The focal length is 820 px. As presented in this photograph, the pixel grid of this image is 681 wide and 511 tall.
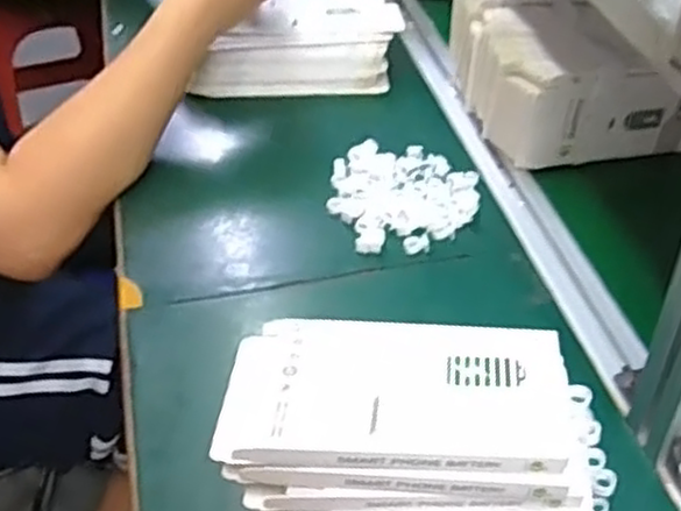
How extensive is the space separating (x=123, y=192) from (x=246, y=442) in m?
0.369

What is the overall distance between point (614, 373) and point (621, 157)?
24.5 centimetres

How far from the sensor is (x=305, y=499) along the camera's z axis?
1.187ft

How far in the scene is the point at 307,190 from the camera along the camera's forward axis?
0.679m

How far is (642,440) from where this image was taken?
48.0cm

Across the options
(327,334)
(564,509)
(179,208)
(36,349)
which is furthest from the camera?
(36,349)

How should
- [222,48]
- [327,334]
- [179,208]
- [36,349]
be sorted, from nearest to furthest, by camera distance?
[327,334], [179,208], [222,48], [36,349]

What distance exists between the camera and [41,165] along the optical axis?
64.5 centimetres

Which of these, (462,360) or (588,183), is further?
(588,183)

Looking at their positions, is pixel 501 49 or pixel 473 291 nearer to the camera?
pixel 473 291

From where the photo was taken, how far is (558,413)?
350 mm

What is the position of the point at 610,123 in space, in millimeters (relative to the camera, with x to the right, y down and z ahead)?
(229, -112, 672)

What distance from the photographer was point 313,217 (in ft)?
2.144

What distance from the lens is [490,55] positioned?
0.682m

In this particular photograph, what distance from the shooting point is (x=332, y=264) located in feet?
2.020

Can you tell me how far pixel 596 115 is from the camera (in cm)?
66.6

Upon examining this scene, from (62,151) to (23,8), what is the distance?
1.067 meters

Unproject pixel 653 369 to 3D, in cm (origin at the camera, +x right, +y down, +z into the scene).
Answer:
(18.3, 6.6, 45.3)

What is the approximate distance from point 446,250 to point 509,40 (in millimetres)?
200

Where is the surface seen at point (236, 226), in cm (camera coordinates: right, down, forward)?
(-7.6, -2.1, 64.6)

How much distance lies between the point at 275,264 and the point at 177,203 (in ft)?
0.340

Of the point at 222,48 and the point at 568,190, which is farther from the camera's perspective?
the point at 222,48

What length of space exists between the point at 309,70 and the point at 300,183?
0.144 meters
